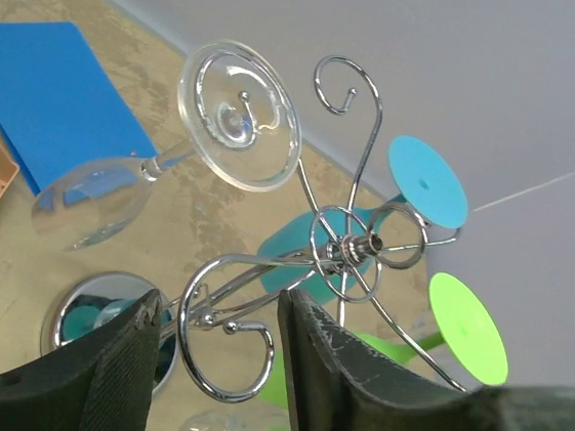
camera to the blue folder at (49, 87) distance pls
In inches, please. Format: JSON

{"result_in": 19.6}

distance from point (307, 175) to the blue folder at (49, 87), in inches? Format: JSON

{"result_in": 17.7}

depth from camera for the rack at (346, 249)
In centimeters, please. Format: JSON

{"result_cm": 24.2}

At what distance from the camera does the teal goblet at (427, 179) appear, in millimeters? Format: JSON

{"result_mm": 319}

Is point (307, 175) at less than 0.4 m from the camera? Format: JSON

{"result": false}

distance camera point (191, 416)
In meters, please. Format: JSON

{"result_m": 0.486}

